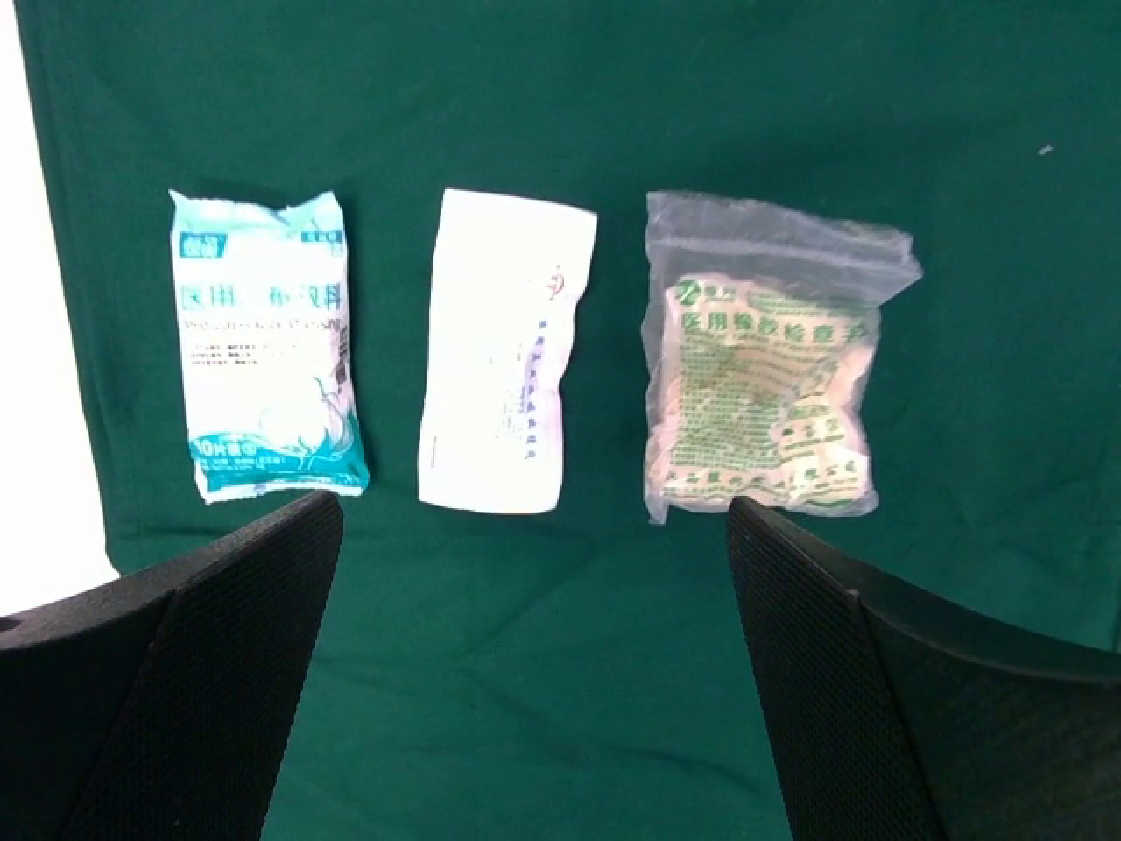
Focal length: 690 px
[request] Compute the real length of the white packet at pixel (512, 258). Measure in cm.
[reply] 11.4 centimetres
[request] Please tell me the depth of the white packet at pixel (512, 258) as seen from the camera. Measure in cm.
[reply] 23.5 centimetres
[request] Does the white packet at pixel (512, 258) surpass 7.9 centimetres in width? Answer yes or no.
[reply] no
